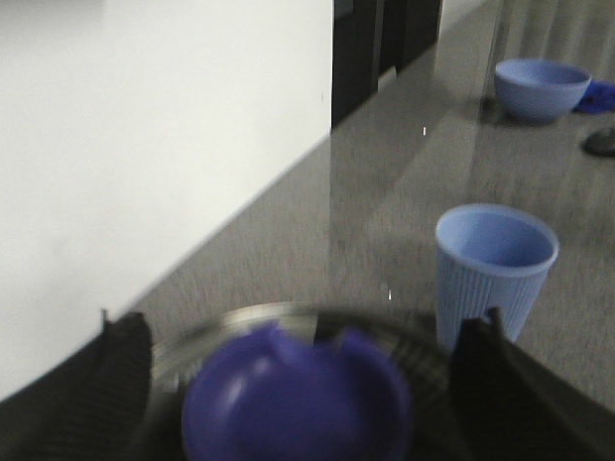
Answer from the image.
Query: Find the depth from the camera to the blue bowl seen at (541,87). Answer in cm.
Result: Roughly 75.5 cm.
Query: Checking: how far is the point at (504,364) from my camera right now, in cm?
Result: Roughly 8.9 cm from the viewpoint.
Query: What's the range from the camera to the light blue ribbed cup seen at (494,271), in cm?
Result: Depth: 33.3 cm.
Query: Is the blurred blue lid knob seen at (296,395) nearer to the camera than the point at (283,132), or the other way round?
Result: Should be the blurred blue lid knob seen at (296,395).
